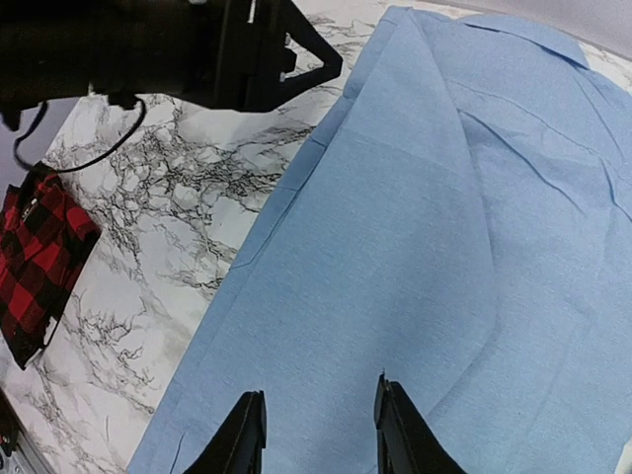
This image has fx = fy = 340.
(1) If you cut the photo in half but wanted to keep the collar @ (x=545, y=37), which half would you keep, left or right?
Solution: right
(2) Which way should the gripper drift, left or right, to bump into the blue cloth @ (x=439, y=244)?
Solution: right
